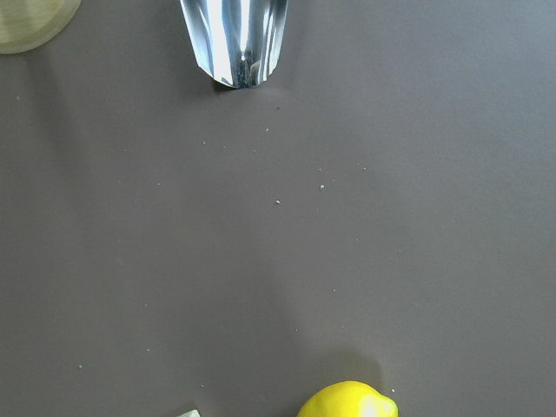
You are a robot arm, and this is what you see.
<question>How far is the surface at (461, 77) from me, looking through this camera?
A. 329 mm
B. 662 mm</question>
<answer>A</answer>
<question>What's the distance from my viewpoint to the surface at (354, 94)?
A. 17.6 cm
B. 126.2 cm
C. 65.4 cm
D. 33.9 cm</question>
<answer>D</answer>
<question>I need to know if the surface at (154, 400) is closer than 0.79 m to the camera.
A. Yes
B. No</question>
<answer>A</answer>
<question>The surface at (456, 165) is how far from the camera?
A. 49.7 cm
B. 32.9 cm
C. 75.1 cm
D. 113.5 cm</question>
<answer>B</answer>
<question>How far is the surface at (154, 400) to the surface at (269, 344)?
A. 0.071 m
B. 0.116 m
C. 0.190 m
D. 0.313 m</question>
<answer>B</answer>
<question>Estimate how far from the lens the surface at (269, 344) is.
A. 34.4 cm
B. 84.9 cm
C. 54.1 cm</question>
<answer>A</answer>
